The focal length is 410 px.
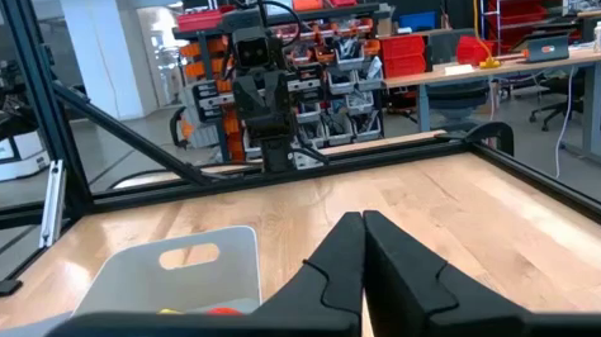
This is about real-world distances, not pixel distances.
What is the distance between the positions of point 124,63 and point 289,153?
488.9 cm

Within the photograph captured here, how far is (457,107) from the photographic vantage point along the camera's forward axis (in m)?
2.811

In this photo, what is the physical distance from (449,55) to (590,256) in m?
2.913

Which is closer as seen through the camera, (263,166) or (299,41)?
(263,166)

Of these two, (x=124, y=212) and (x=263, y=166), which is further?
(x=263, y=166)

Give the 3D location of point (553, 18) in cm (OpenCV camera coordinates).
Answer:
(243.3, -144.5, 375.3)

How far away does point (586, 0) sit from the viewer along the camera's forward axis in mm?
3593

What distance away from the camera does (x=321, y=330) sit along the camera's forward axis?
3.5cm

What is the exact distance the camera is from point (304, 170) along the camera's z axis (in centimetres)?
73.6

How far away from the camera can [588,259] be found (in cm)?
39.4

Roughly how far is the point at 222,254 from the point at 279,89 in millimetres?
264

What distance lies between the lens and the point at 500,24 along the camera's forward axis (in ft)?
12.308

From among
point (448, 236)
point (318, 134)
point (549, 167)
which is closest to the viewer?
point (448, 236)

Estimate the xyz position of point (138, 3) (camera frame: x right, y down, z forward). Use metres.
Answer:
(-1.909, -1.963, 4.868)

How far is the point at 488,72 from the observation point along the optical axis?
2.226m

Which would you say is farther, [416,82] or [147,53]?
[147,53]

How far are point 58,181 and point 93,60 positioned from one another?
16.305 feet

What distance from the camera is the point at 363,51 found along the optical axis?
218.4 centimetres

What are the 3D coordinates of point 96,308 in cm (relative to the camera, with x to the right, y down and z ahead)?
(-16.6, 11.5, 34.6)

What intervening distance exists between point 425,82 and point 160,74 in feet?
13.298

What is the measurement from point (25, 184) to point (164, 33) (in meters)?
2.421

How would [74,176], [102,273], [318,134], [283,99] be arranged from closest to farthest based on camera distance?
[102,273]
[283,99]
[74,176]
[318,134]

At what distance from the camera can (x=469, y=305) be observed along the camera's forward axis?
58mm
